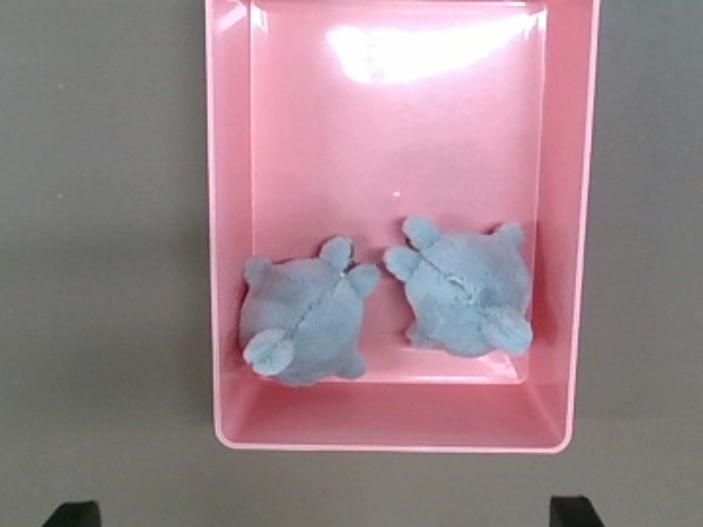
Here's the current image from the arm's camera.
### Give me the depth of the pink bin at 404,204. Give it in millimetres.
582 mm.

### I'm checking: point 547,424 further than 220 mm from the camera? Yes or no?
Yes.

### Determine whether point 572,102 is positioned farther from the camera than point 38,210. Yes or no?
No.

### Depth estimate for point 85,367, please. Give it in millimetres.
619 mm.

